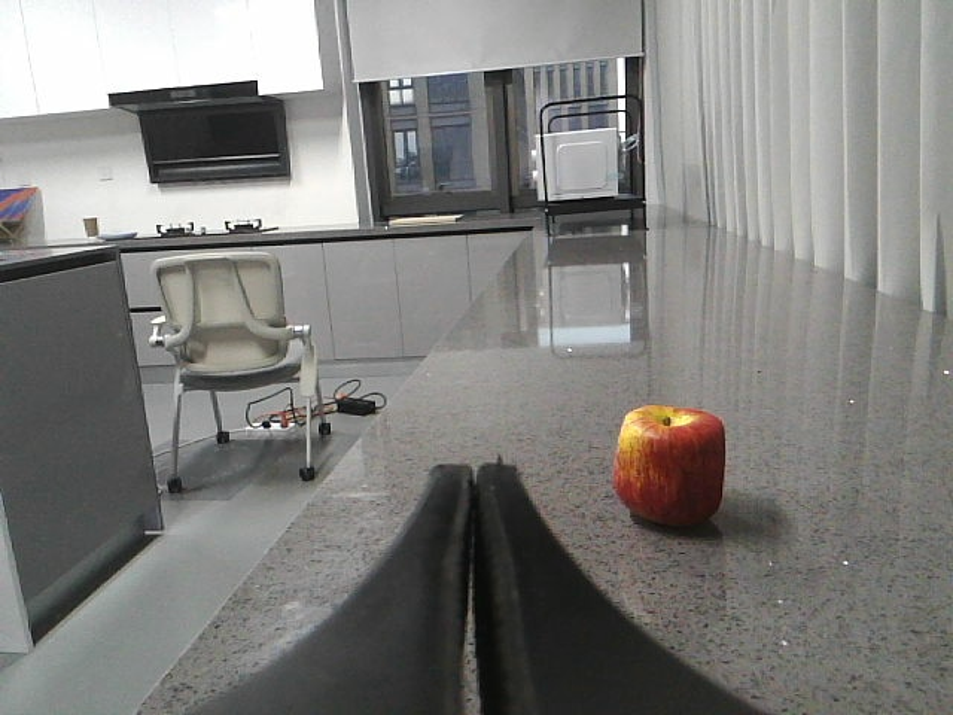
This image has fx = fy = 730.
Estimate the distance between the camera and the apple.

I'd say 418 millimetres.

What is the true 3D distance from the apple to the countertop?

Estimated: 102 millimetres.

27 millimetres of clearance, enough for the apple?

no

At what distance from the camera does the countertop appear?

The depth is 355 millimetres.

